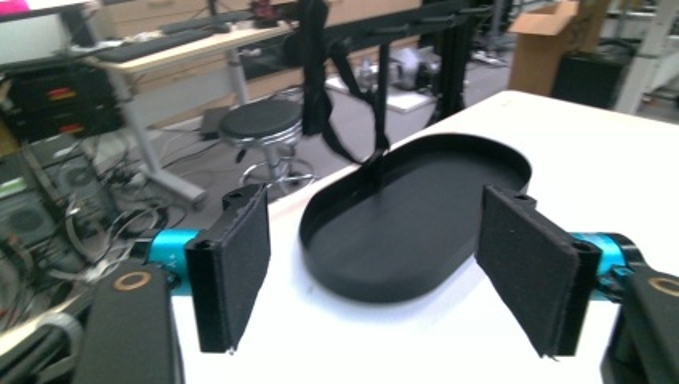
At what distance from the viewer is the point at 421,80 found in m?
2.276

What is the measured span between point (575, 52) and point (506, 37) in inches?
65.14

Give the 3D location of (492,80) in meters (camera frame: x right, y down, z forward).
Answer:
(1.112, -0.794, 2.482)

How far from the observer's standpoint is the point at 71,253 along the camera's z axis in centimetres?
109.5

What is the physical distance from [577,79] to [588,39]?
0.311m

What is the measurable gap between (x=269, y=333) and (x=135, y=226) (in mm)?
1321

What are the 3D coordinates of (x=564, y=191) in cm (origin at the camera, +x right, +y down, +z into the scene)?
(26.5, 0.0, 40.2)

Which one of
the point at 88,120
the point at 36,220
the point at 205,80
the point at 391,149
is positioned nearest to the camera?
the point at 391,149

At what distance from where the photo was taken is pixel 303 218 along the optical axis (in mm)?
329

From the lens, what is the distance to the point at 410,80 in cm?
226.6

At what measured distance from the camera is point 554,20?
5.844 feet

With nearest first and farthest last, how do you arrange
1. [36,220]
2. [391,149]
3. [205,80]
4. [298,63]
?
[298,63]
[391,149]
[36,220]
[205,80]

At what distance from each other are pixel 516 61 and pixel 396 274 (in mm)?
2141

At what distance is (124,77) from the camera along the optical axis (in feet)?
4.672

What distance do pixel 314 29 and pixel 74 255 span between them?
1.225m

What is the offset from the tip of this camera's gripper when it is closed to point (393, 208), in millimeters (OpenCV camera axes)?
(51, 13, 274)

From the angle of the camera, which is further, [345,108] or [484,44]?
[484,44]

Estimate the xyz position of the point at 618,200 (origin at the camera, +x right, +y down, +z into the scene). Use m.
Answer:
(0.312, 0.011, 0.381)

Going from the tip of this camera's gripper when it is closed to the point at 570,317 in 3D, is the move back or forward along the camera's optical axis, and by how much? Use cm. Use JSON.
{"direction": "back", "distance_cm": 4.3}

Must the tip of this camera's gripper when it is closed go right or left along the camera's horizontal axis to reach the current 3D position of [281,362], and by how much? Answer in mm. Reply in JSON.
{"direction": "left", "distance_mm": 51}

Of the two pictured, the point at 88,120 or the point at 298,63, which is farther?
the point at 88,120

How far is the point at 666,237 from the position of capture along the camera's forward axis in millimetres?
330

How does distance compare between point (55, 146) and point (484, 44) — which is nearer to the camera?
point (55, 146)

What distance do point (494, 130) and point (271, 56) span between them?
245.2 centimetres

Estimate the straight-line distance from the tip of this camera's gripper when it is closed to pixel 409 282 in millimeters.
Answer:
179

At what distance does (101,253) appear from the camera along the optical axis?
1208 millimetres

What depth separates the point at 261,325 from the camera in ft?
0.896
